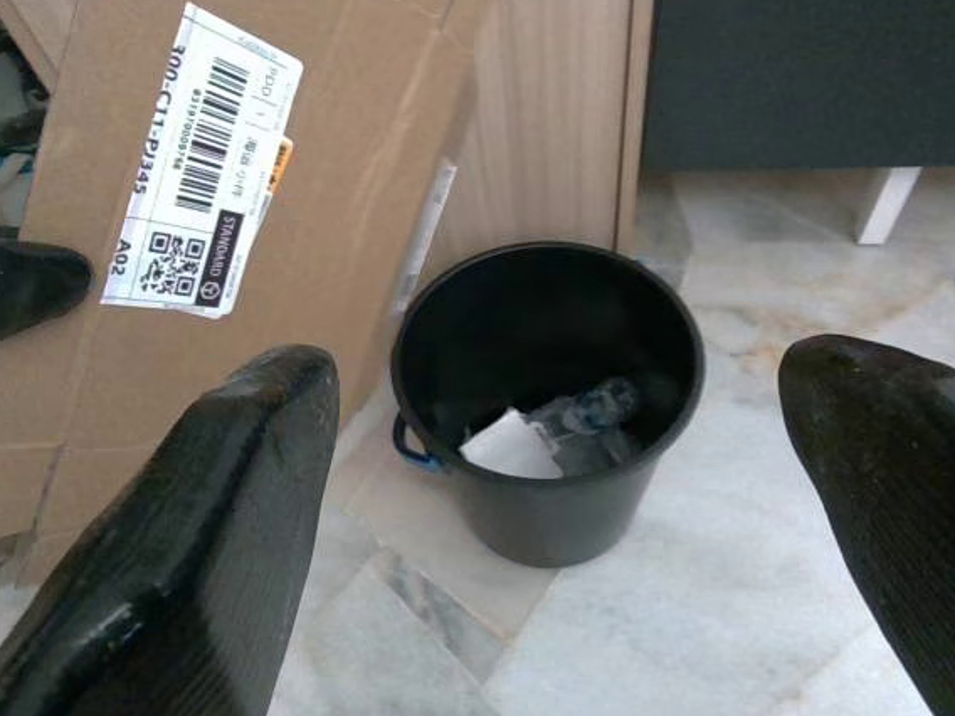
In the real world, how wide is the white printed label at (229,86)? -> 4.3cm.
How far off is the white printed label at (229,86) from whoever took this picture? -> 21.9cm.
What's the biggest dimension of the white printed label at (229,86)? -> 9.4cm.
